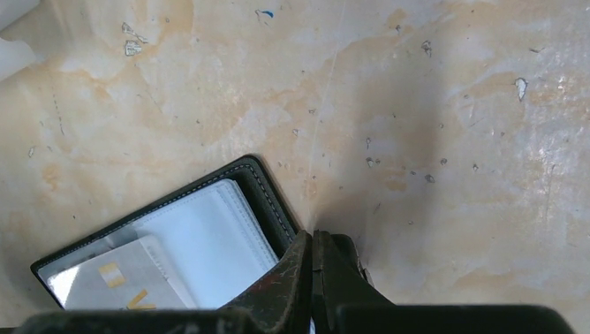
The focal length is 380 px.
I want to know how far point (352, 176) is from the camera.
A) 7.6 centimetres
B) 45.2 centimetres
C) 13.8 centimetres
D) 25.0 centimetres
C
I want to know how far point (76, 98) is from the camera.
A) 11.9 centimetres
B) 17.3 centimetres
B
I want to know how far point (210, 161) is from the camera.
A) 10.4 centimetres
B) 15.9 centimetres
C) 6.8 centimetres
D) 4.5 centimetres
B
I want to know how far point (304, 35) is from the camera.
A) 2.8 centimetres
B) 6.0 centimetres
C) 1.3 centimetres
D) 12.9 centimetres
D
